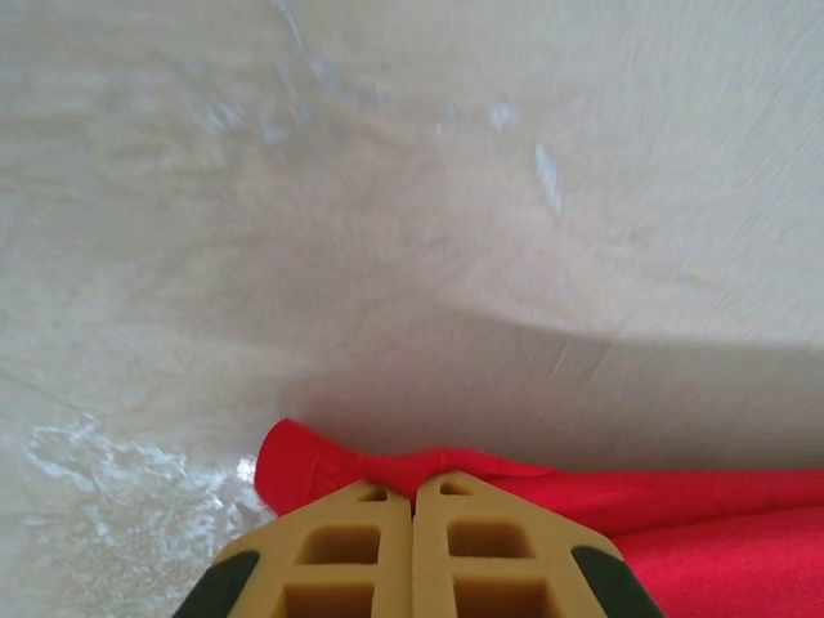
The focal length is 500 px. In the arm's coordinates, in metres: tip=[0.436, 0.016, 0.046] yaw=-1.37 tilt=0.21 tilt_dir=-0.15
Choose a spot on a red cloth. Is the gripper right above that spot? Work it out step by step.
Red cloth: pixel (719, 543)
Spot straight below the gripper: (402, 420)
Gap right in the image ≈ 0.078 m
Gap up in the image ≈ -0.030 m
Image right, in the arm's axes = (cos(yaw), sin(yaw)) = (cos(-1.37), sin(-1.37)) = (0.199, -0.980)
Image up, in the arm's axes = (-sin(yaw), cos(yaw)) = (0.980, 0.199)
Move = gap right × image right + gap up × image up = 0.078 × (0.199, -0.980) + (-0.030) × (0.980, 0.199) = (-0.014, -0.082) m
Goal = tip + move = (0.436, 0.016) + (-0.014, -0.082) = (0.422, -0.066) m
Distance to move = √((-0.014)² + (-0.082)²) = 0.083 m
Lined up (within 0.02 m)? 0.083 ≥ 0.02, so no
